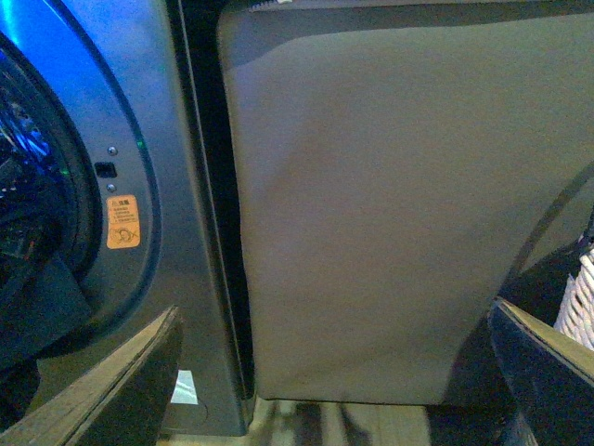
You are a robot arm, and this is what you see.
Tell me which is closer to the gripper: the washing machine at pixel column 122, row 139 or the woven basket at pixel column 577, row 297. Answer: The woven basket
